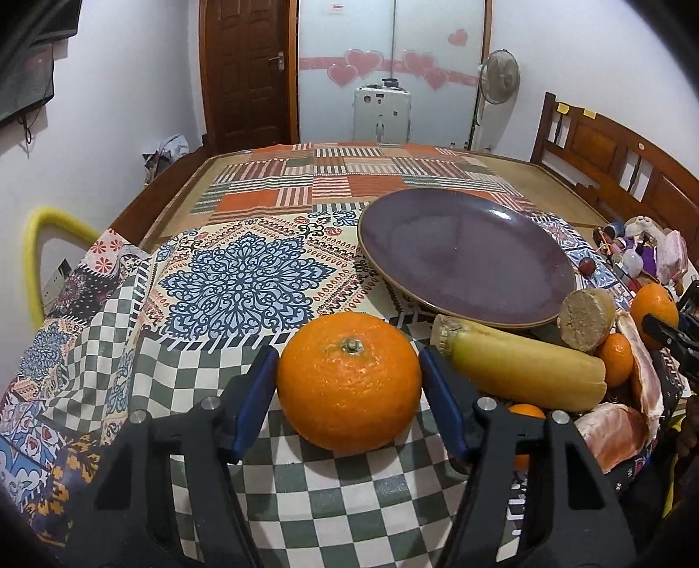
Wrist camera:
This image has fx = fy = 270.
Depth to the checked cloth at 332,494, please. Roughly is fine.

9 centimeters from the camera.

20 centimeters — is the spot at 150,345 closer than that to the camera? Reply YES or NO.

YES

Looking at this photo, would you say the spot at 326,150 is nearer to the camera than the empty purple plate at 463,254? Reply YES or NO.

NO

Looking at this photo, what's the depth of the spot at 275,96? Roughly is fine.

Close to 198 centimeters.

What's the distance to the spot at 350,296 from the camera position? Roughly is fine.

Maybe 19 centimeters.

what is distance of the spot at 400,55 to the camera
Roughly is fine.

Close to 142 centimeters.

